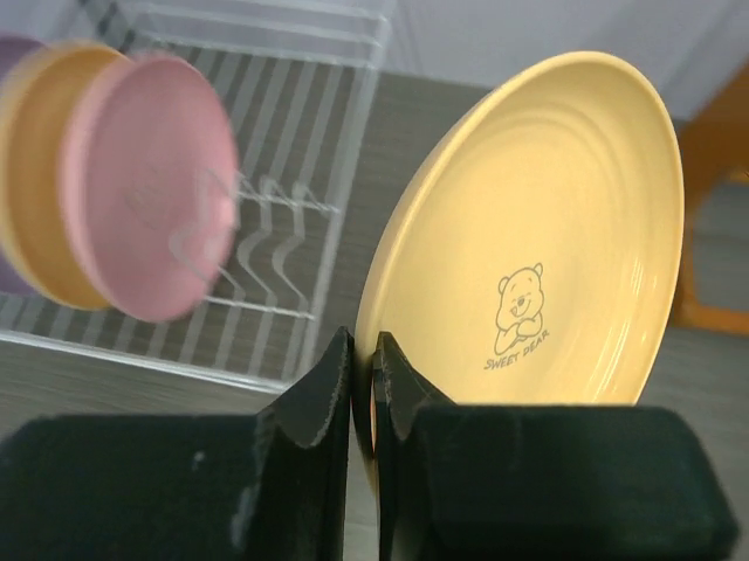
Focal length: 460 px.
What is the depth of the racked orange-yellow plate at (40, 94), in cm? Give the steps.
True size ≈ 17.2 cm
Edge pixels: (47, 296), (63, 44)
Apparent size = √((63 - 47)² + (296 - 44)²) = 253 px
Depth = focal length × true size / apparent size = 460 × 17.2 / 253 = 31.3 cm
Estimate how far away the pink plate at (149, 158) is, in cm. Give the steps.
True size ≈ 18.9 cm
Edge pixels: (148, 55), (148, 320)
Apparent size = 320 - 55 = 265 px
Depth = focal length × true size / apparent size = 460 × 18.9 / 265 = 32.8 cm
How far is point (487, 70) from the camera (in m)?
0.513
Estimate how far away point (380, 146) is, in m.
0.497
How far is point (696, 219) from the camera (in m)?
0.468
